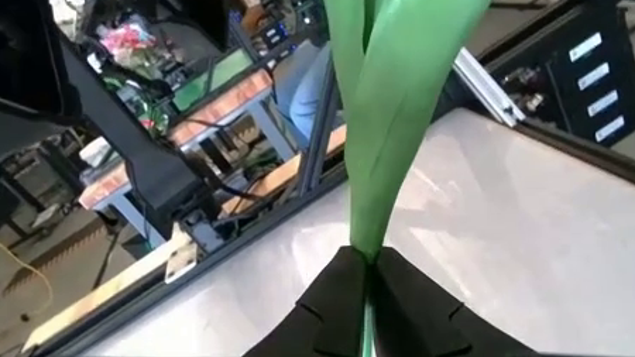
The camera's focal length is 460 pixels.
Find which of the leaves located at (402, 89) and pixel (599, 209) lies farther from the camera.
pixel (599, 209)

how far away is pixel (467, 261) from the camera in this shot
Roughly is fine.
~36 cm

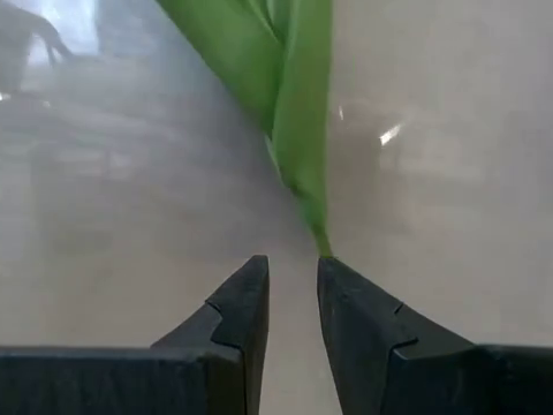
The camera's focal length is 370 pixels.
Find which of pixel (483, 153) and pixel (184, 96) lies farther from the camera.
pixel (483, 153)

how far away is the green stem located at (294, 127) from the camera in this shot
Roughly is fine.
~10 cm

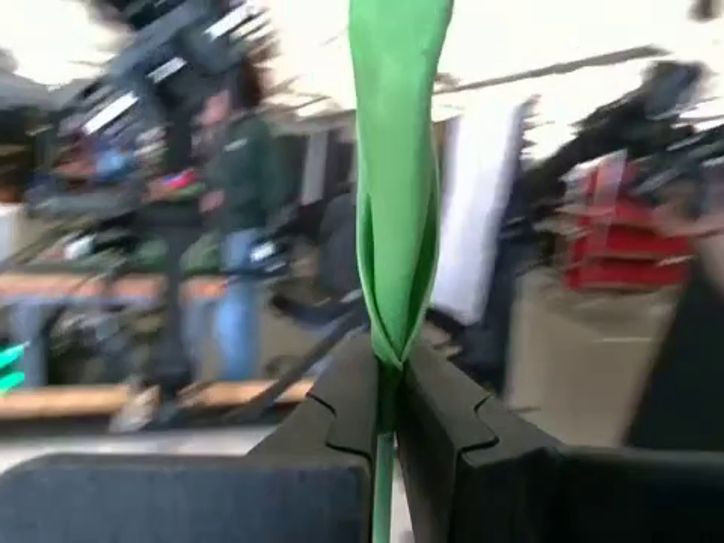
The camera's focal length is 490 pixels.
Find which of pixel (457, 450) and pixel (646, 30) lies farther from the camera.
pixel (646, 30)

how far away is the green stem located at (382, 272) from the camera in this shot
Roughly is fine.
~9 cm

